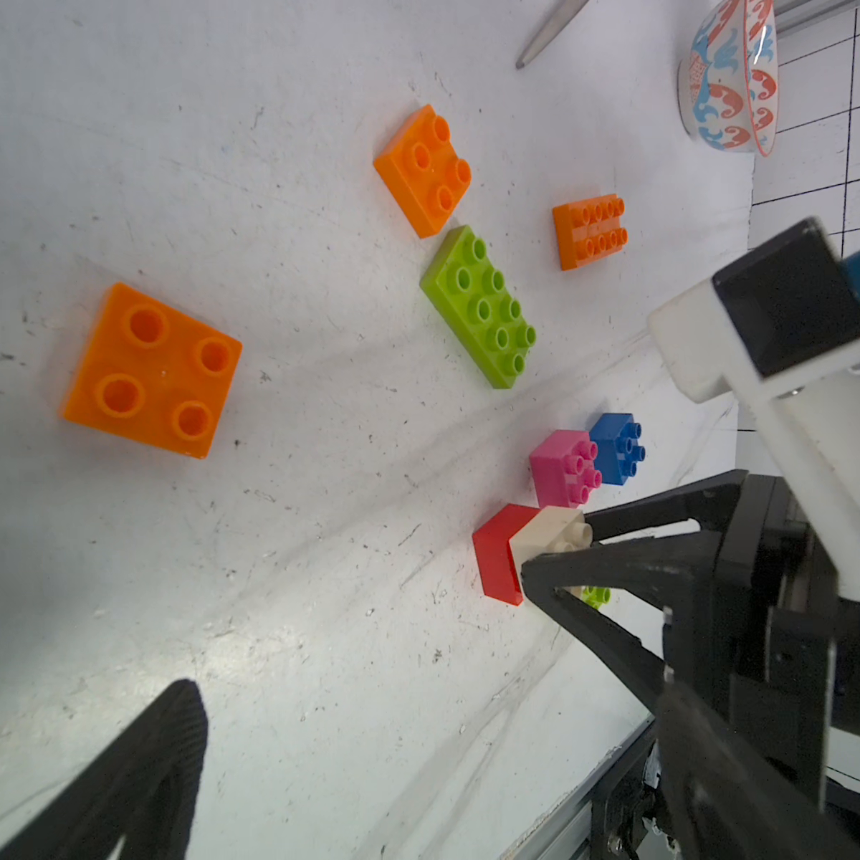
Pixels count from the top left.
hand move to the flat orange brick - Left by 67 millimeters, up by 49 millimeters, forward by 46 millimeters.
